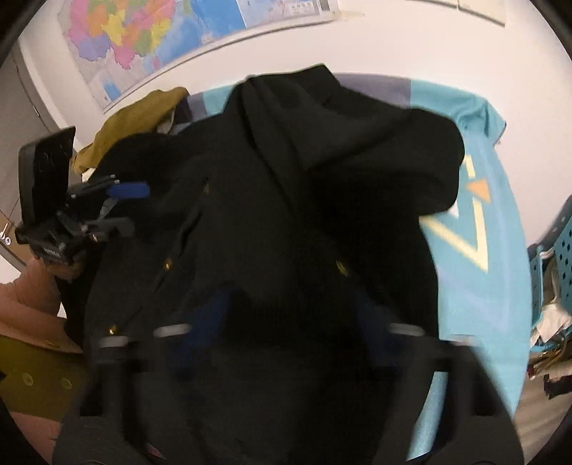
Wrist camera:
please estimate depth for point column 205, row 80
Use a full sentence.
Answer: The camera is separated from point column 205, row 80 by 38.3 centimetres.
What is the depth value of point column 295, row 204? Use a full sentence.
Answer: Relative to the camera, point column 295, row 204 sits at a depth of 15.0 centimetres.
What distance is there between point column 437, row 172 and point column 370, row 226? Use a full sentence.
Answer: From point column 437, row 172 to point column 370, row 226 it is 8.3 centimetres.
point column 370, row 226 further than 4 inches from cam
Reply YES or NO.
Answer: YES
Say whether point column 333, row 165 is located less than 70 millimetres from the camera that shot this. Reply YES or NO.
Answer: NO
